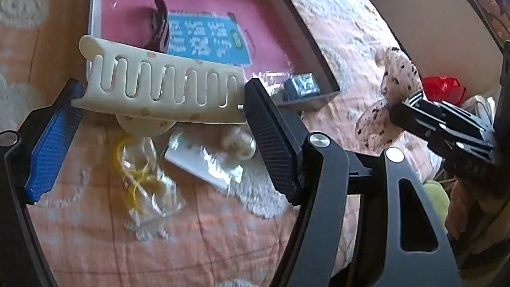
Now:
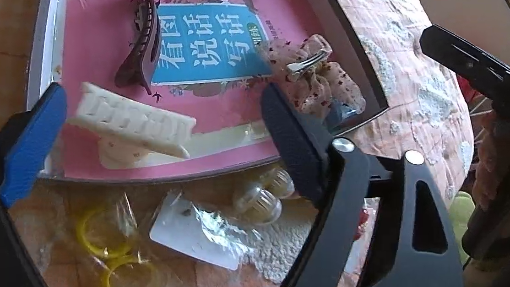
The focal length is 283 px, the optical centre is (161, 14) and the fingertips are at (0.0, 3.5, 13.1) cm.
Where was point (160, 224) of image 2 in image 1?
[172, 150]
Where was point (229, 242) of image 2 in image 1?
[219, 172]
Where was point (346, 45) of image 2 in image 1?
[309, 51]
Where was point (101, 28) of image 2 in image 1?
[127, 25]
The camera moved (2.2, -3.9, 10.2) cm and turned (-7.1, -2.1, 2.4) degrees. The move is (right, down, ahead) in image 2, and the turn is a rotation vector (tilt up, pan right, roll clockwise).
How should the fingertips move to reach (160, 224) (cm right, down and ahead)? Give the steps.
Match in image 1: (172, 150)
Lens distortion: too large to triangulate
Estimated depth ≈ 13.8 cm
Right of the camera ≈ -0.1 cm
Down from the camera ≈ 12.9 cm
Offset = (right, down, depth) − fingertips = (-0.1, 12.9, 13.8) − (0.0, 3.5, 13.1) = (-0.1, 9.4, 0.7) cm
If I closed now, would that point be between the fingertips? no
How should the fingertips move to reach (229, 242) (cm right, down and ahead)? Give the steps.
Match in image 1: (219, 172)
Lens distortion: too large to triangulate
Estimated depth ≈ 14.2 cm
Right of the camera ≈ 4.6 cm
Down from the camera ≈ 15.5 cm
Offset = (right, down, depth) − fingertips = (4.6, 15.5, 14.2) − (0.0, 3.5, 13.1) = (4.6, 12.0, 1.1) cm
If I closed now, would that point be between the fingertips? no
